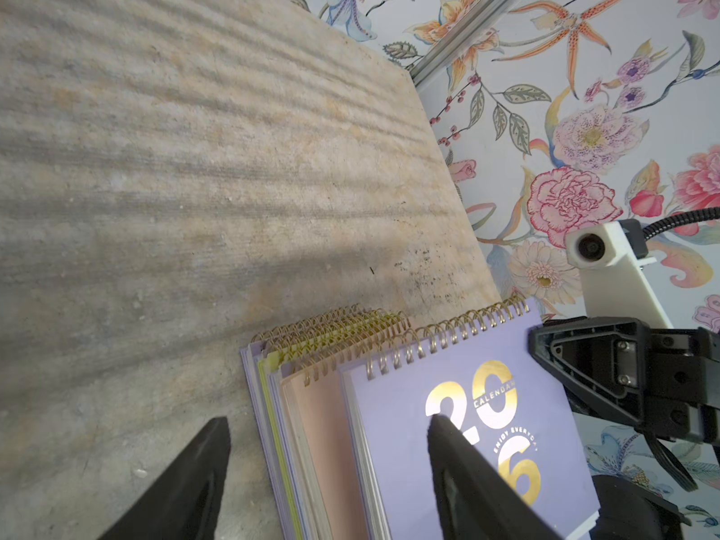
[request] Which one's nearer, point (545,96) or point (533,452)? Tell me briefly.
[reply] Point (533,452) is closest.
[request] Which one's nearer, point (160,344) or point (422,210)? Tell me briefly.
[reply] Point (160,344) is closest.
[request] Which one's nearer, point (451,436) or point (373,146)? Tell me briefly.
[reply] Point (451,436) is closest.
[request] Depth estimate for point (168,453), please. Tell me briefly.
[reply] Looks like 0.181 m.
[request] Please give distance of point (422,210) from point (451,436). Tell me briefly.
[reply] Just about 0.475 m.
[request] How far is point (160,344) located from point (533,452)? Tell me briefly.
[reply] I get 0.253 m.
